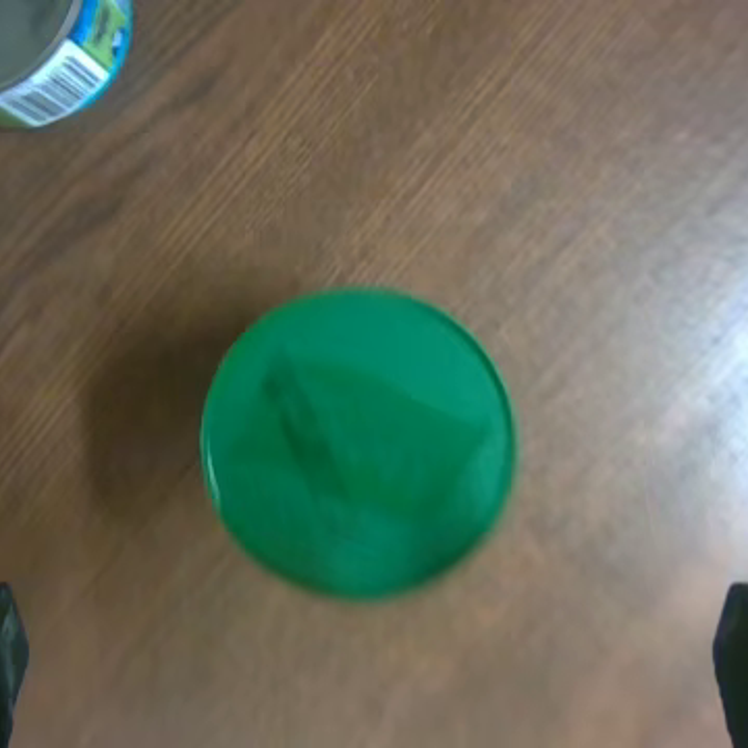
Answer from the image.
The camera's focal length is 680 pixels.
[request] How far do you reckon the small round tin can near (x=15, y=59) is from the green-lidded jar near (x=358, y=414)?
(A) 10.3 in (B) 6.1 in (C) 29.8 in (D) 17.5 in
[reply] B
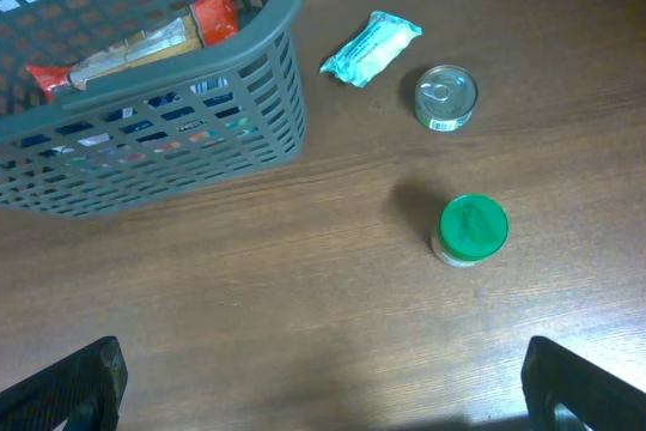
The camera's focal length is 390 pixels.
[request] How far do you reckon the basket near (x=187, y=121) is from the green-lidded jar near (x=470, y=232)?
(A) 7.0 in (B) 17.6 in (C) 4.4 in (D) 11.1 in
[reply] D
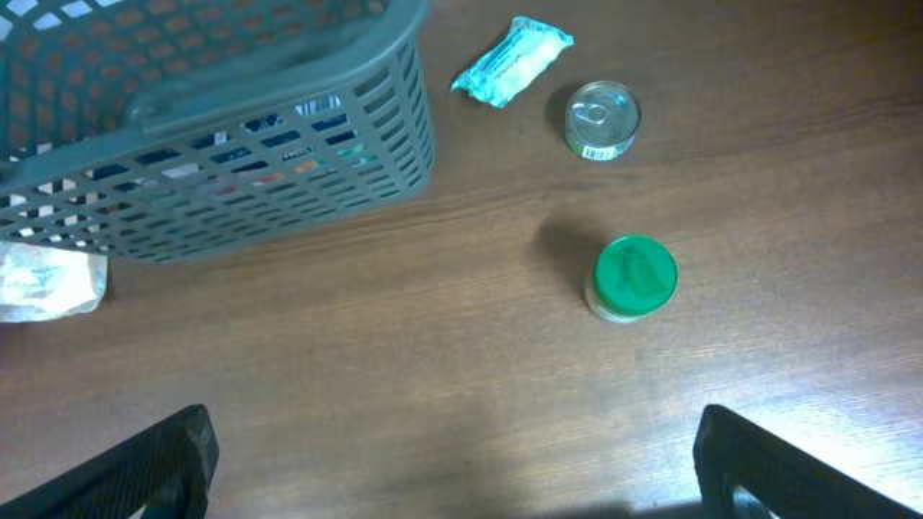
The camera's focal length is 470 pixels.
[request] How far do you reckon the small round tin can near (x=603, y=108) is from the teal packet near (x=511, y=65)?
(A) 4.3 in (B) 2.4 in
[reply] A
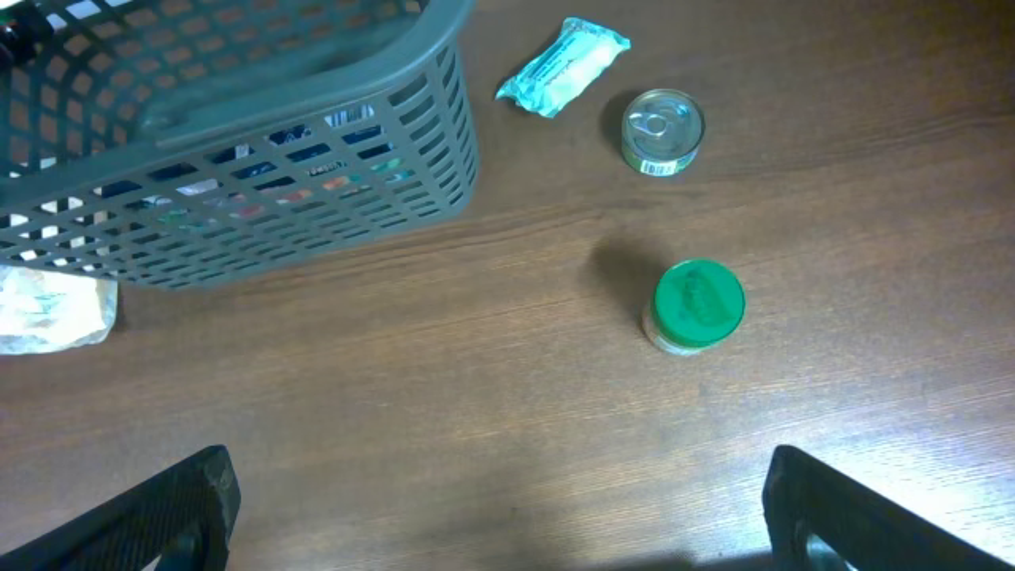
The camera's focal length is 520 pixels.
[request] How far do you reckon the teal packet near (x=559, y=73) is from the green-lidded jar near (x=695, y=308)?
(A) 10.5 in (B) 4.9 in (C) 7.2 in
[reply] A
